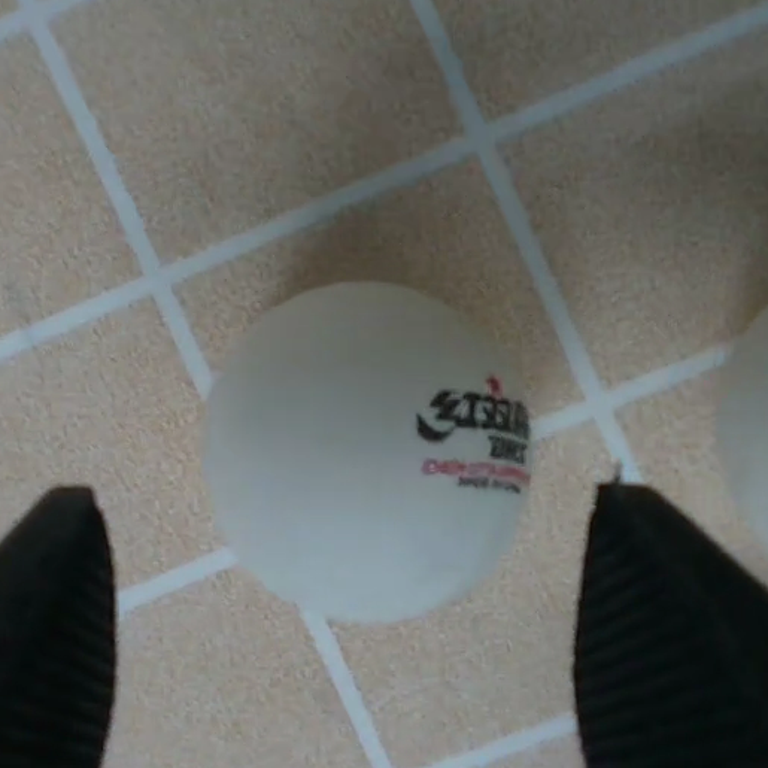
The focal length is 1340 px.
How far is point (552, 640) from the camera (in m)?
0.188
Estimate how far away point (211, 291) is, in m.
0.186
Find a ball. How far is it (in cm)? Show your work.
Location: (366, 415)
Edges: (367, 284), (367, 622)
Size in the image = 622 - 284 = 338 px
Physical size ≈ 3.9 cm
Depth = focal length × physical size / size in the image = 1340 × 3.9 / 338 = 15.5 cm
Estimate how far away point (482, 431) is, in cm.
15.1
